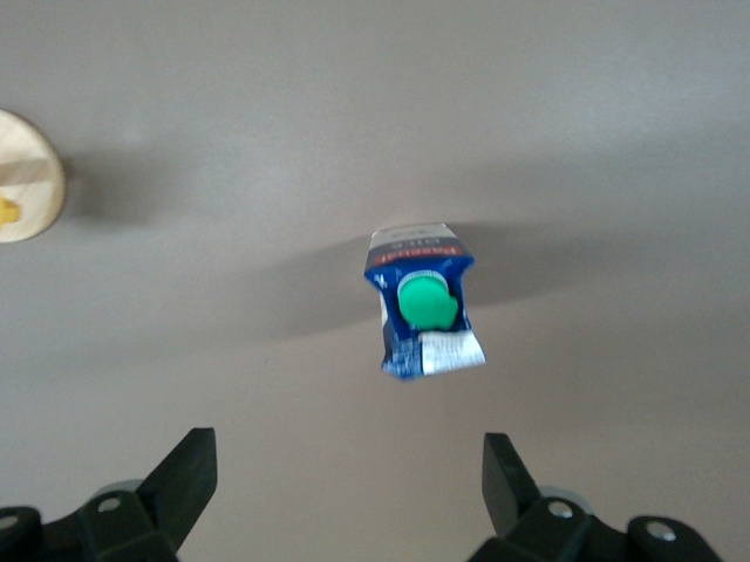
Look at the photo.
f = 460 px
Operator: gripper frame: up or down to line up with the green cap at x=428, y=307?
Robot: It's up.
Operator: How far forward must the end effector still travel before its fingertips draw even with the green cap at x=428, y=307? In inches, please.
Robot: Looks like 4.5in.
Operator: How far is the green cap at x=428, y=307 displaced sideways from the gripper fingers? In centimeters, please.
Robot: I'd say 4.0cm to the right.
